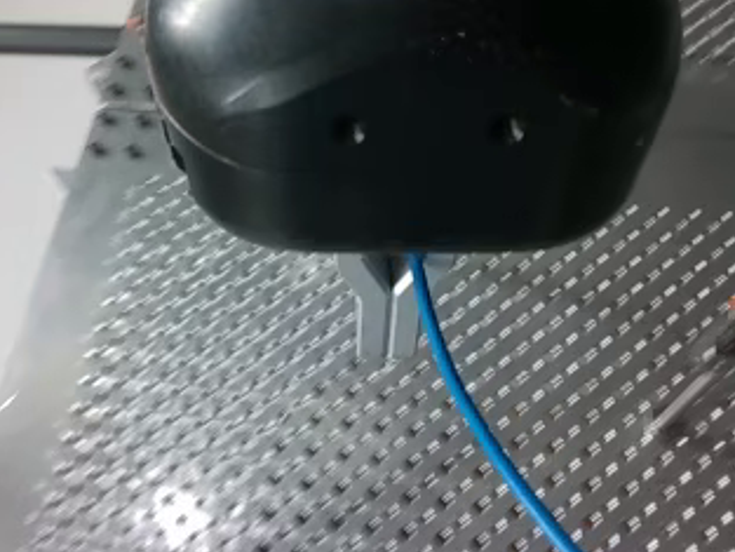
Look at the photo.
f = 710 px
(1) The point at 628,250 — depth (centimeters)?
Solution: 48
(2) How far does the point at 17,520 lie from the point of view of this shot (centimeters)?
Solution: 42
(3) does the camera sit more than 20 centimetres from the point at 306,367
Solution: Yes
(4) depth from camera for the point at 24,386
I need it in centimeters.
Solution: 46
(5) depth from camera for the point at 435,369
I need it in centimeters.
Solution: 44
